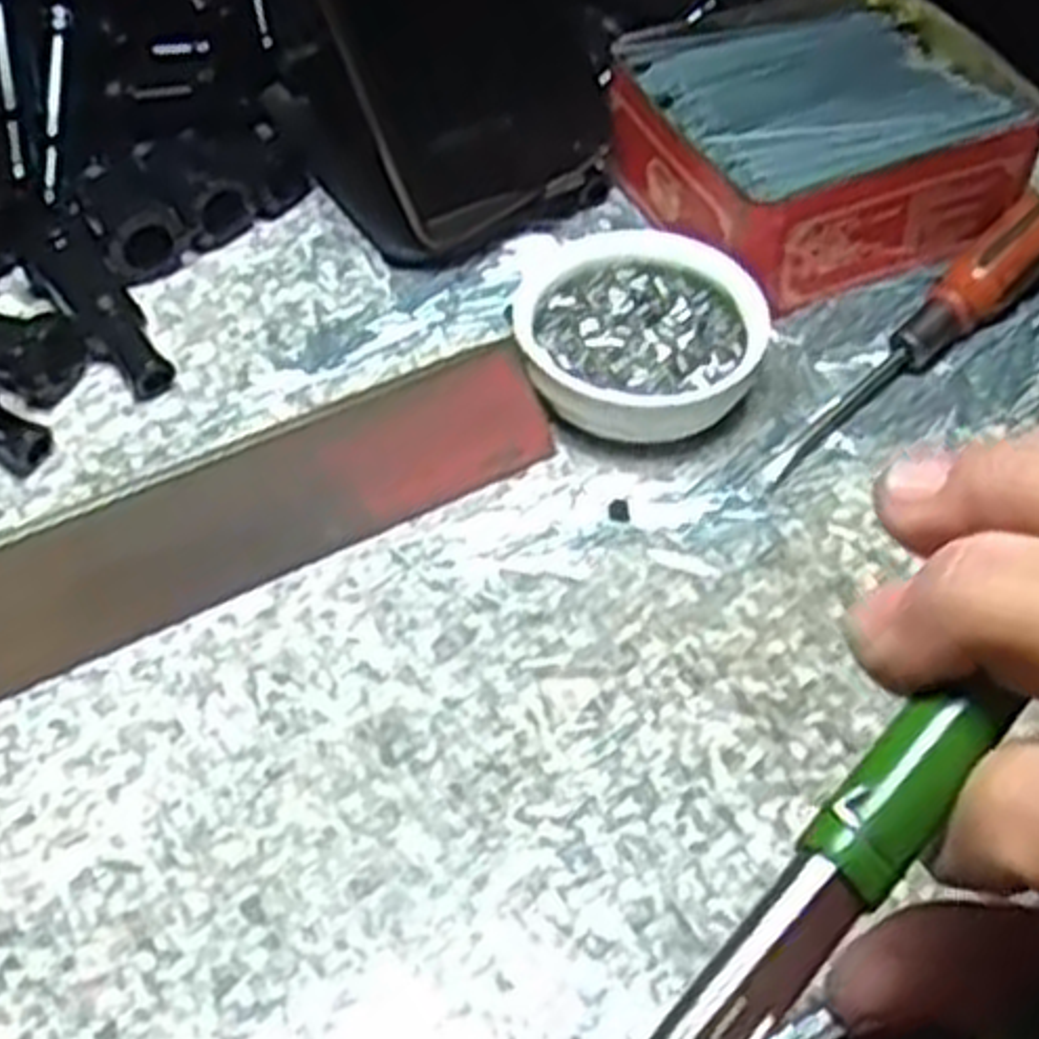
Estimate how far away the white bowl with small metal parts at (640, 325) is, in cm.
45.2
